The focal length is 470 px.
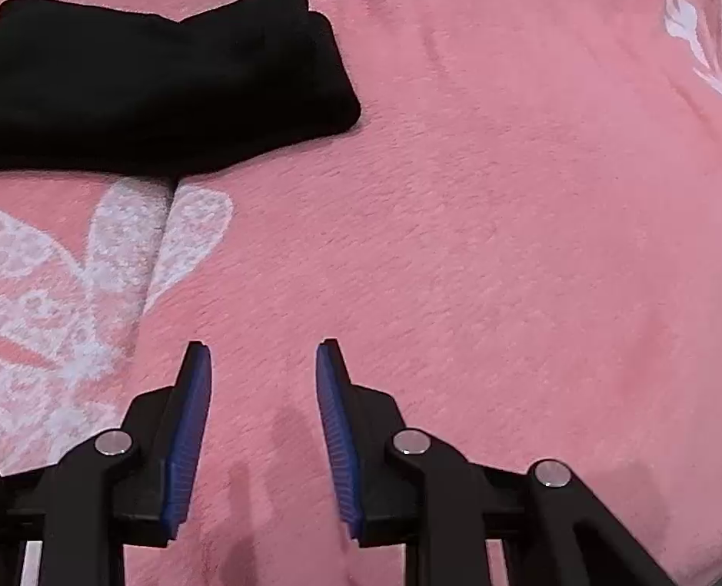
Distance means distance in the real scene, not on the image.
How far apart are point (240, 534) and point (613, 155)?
0.281m

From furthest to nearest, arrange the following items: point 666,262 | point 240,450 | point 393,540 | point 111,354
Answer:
1. point 666,262
2. point 111,354
3. point 240,450
4. point 393,540

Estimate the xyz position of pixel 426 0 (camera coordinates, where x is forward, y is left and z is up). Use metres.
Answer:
(0.367, -0.071, 0.258)

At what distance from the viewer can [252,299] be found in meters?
0.194

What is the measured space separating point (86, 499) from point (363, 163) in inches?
8.46

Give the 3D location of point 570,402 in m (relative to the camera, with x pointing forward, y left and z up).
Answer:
(0.170, -0.083, -0.044)

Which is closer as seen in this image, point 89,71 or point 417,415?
point 417,415

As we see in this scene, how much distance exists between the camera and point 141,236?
22.3 centimetres

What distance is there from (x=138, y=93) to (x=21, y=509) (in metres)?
0.226

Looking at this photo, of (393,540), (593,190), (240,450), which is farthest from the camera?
(593,190)

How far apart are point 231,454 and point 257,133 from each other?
0.574 ft

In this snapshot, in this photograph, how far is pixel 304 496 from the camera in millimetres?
146

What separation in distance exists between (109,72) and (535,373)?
28.0 cm

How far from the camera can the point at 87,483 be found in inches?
2.50

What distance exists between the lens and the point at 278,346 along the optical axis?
0.181 metres

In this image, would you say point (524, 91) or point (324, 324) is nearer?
point (324, 324)

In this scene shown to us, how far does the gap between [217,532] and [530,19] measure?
1.524ft

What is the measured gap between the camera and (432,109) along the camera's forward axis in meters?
0.274

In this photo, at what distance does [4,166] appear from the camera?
0.699ft

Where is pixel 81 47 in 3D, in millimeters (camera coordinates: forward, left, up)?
(247, 185, 165)

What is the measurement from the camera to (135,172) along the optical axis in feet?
0.796

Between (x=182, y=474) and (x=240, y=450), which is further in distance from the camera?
(x=240, y=450)

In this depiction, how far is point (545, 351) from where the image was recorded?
183 mm
